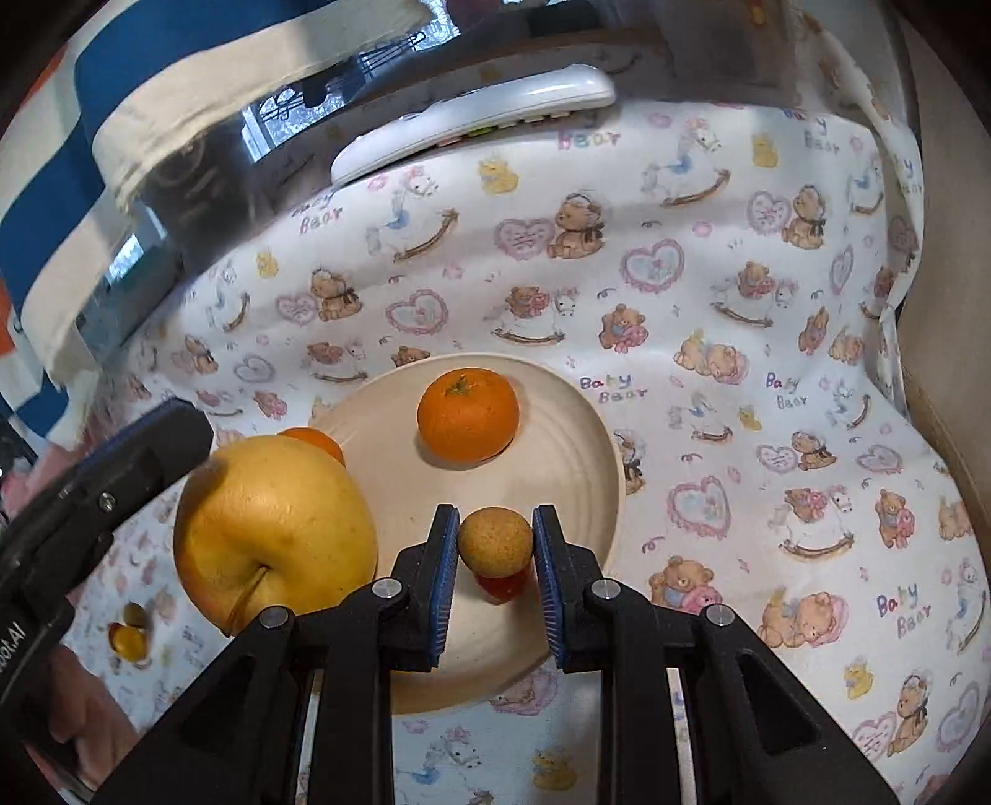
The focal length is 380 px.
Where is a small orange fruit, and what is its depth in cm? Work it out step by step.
Location: (469, 409)
Edge pixels: (417, 415), (519, 415)
Size in pixels = 519 - 417 = 102 px
Real size: about 4.9 cm
Distance = focal length * real size / size in pixels = 380 * 4.9 / 102 = 18.3 cm
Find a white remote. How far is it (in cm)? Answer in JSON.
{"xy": [555, 93], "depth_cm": 10.7}
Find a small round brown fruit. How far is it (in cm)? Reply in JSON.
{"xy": [493, 537], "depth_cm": 11.0}
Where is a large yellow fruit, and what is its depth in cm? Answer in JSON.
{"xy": [273, 524], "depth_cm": 10.5}
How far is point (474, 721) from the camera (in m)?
0.109
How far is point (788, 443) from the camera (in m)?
0.176
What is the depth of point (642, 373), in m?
0.209
